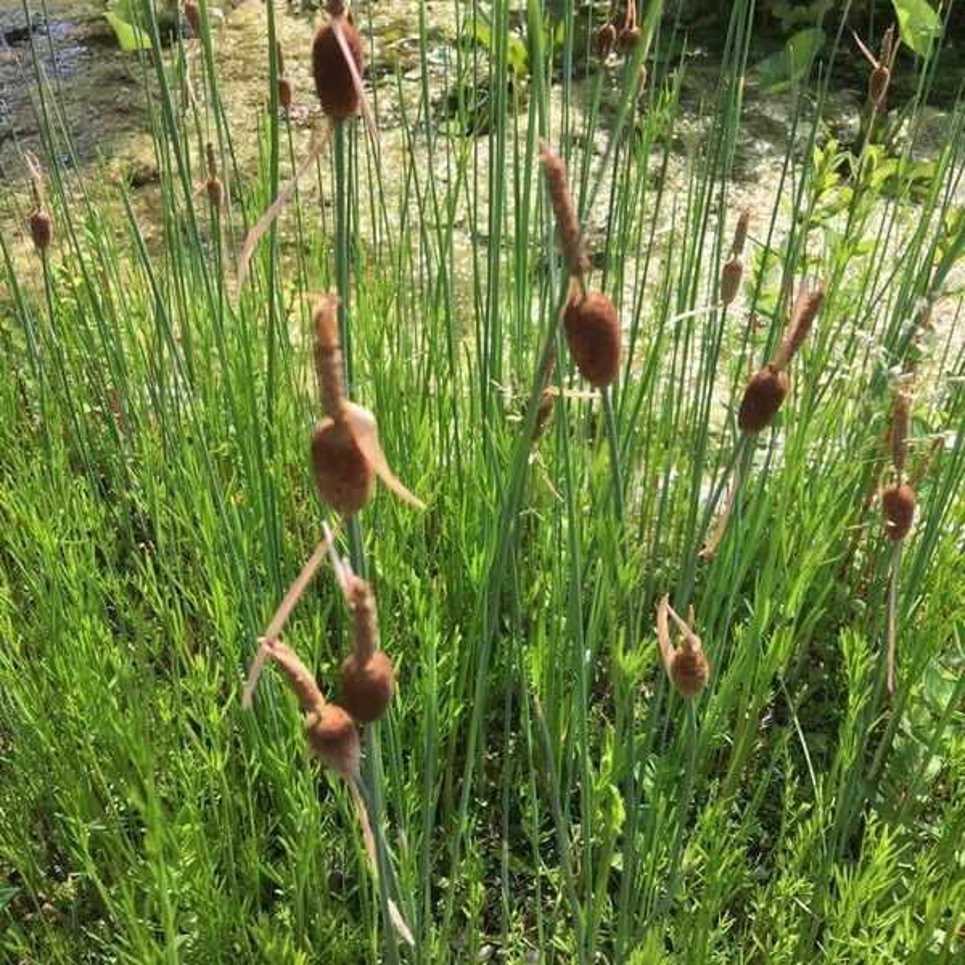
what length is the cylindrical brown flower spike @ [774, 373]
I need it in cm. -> 6.0
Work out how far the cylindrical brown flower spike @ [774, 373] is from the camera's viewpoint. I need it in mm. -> 600
